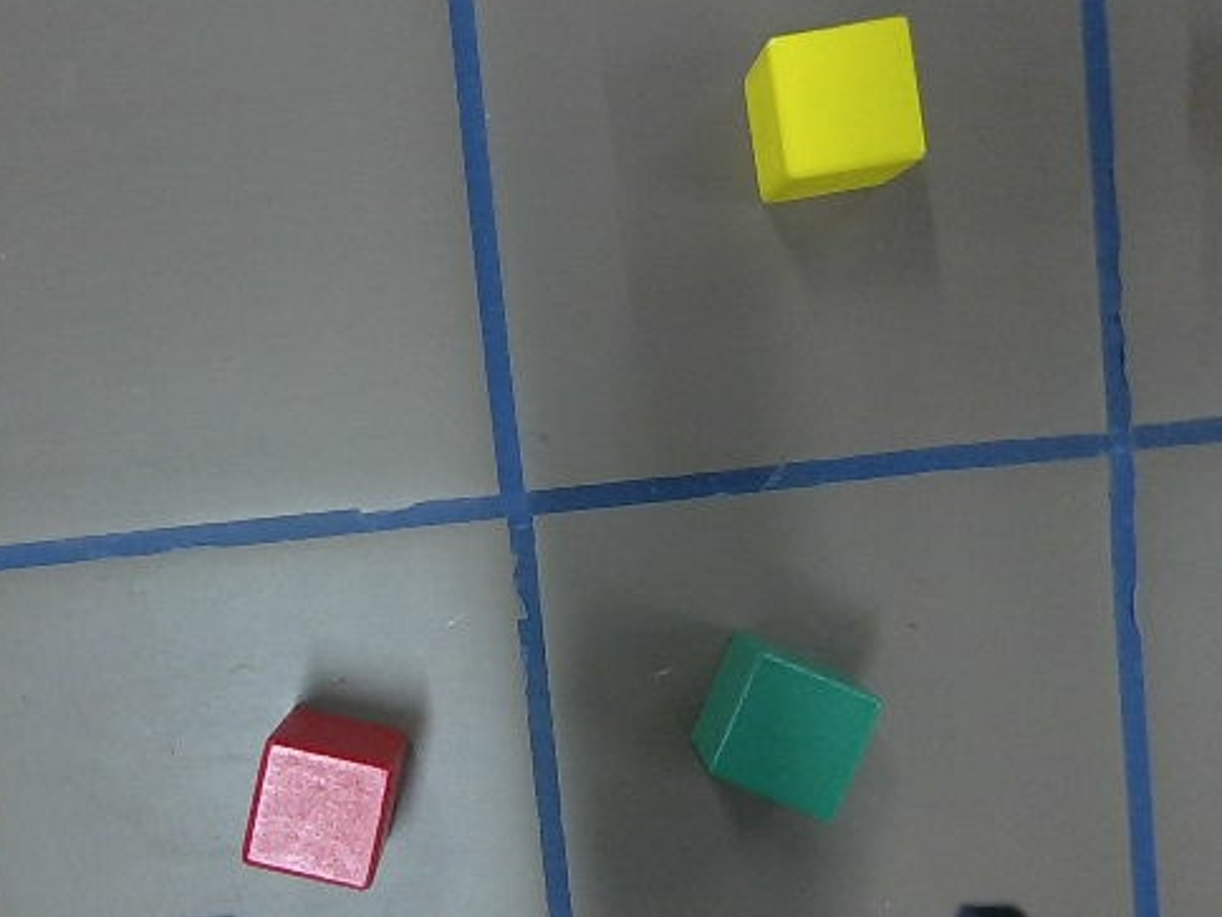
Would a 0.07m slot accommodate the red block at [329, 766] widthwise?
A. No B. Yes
B

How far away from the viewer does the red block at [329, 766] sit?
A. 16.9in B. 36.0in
A

